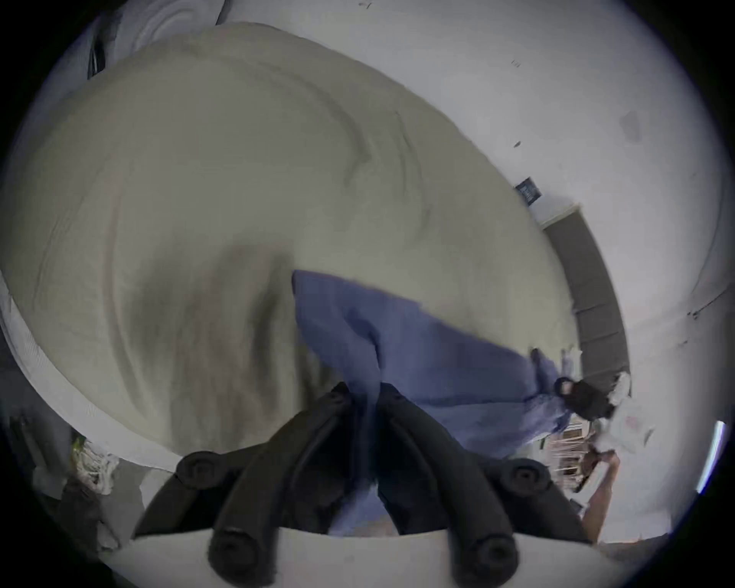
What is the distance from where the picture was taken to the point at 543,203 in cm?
101.2

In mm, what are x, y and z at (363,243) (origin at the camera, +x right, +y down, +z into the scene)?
(-4, -47, 195)

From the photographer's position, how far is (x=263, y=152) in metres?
0.163

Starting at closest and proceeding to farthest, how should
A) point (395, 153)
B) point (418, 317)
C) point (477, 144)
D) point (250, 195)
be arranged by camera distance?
point (250, 195), point (418, 317), point (395, 153), point (477, 144)

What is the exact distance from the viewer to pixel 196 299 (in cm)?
11.2

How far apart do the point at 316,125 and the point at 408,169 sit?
0.473 feet

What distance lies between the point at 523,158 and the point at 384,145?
1106 millimetres

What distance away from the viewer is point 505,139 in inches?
30.08

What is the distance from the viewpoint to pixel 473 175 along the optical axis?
478 millimetres

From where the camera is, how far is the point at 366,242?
0.197 m

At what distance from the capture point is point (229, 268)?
0.129m

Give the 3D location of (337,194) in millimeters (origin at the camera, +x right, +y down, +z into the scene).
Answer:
(-30, -97, 194)

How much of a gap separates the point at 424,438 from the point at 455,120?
116.7 centimetres

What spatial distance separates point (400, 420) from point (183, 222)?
180 mm

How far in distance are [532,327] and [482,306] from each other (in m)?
0.245

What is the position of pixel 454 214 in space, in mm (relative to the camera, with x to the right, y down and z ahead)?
(138, -127, 314)

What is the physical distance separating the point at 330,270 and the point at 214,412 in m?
0.134

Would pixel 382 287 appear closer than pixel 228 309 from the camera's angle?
No

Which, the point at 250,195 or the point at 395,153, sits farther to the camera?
the point at 395,153

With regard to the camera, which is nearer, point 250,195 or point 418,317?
point 250,195

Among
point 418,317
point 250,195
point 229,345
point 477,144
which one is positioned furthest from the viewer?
point 477,144

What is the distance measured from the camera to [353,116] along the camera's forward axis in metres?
0.258

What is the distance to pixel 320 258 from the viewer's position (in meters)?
0.169
